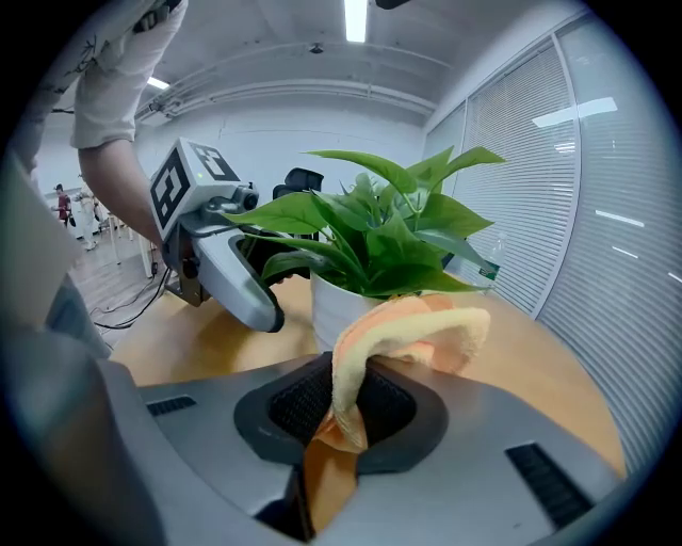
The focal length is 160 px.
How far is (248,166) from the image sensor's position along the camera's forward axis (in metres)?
2.458

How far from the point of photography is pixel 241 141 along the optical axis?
230.0 cm

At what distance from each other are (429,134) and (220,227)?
10.049 ft

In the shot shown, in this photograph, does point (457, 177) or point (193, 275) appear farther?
point (457, 177)

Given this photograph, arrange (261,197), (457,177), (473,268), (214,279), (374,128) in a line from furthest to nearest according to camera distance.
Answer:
(261,197) → (374,128) → (457,177) → (473,268) → (214,279)

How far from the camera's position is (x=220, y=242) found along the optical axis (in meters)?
0.110

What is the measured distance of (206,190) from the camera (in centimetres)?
10.2

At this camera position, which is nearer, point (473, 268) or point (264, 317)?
point (264, 317)

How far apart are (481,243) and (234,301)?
1.316 metres

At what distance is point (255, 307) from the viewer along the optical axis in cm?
9.8

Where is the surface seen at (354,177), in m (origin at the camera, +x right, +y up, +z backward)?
(0.168, 1.564, -2.417)

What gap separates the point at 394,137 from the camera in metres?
2.134

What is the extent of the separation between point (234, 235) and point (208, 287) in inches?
2.05

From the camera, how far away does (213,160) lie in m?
0.120

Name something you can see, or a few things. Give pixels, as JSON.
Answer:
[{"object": "cloth", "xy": [410, 326]}]

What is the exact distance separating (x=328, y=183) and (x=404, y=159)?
1.321 meters

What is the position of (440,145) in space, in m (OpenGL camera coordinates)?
(1.227, 1.622, -1.553)

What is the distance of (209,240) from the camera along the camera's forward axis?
0.342 feet
